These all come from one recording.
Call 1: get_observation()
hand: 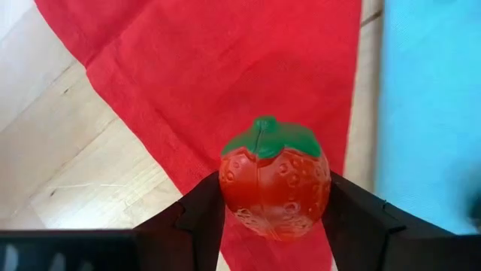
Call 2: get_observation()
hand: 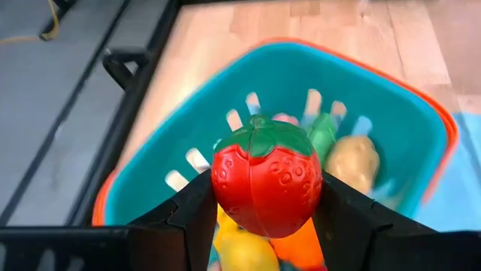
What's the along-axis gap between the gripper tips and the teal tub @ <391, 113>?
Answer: ~8.7cm
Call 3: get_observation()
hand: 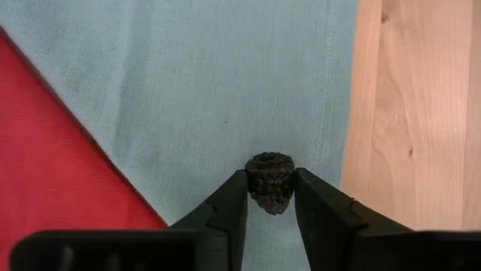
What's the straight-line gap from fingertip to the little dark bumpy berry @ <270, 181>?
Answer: ~1.3cm
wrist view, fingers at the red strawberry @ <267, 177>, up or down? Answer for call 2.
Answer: up
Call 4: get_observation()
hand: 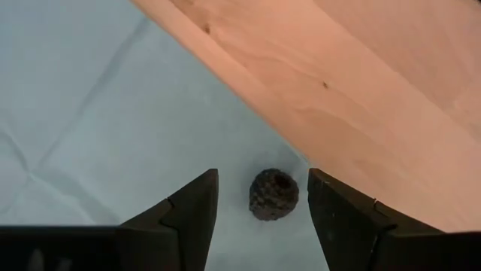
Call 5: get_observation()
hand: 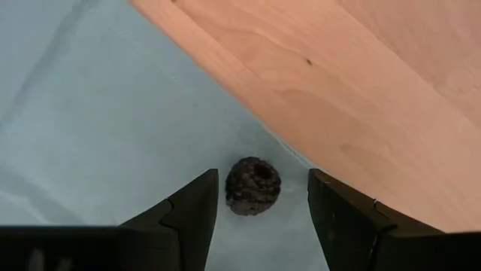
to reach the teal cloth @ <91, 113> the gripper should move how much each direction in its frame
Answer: left 8.4cm, up 2.7cm, forward 1.8cm
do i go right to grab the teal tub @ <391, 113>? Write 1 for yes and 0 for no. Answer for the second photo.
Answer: 1
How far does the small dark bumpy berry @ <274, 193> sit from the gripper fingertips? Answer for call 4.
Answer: ~0.9cm
